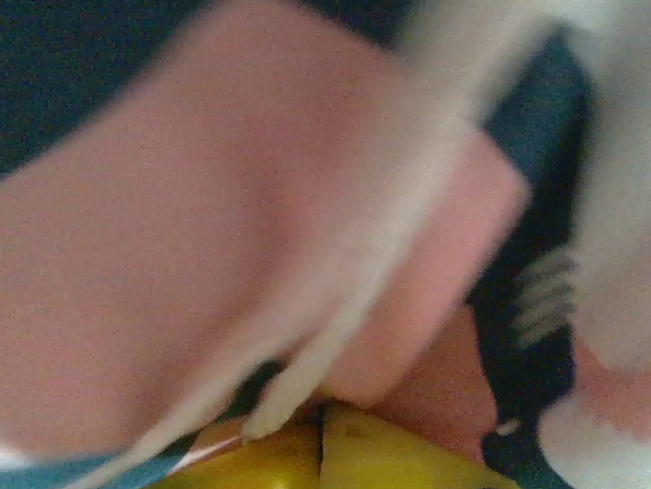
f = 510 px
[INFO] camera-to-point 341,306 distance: 8.5 cm
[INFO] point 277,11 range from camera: 6.4 cm
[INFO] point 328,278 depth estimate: 8.4 cm
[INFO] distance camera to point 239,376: 8.8 cm
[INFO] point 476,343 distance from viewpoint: 9.5 cm
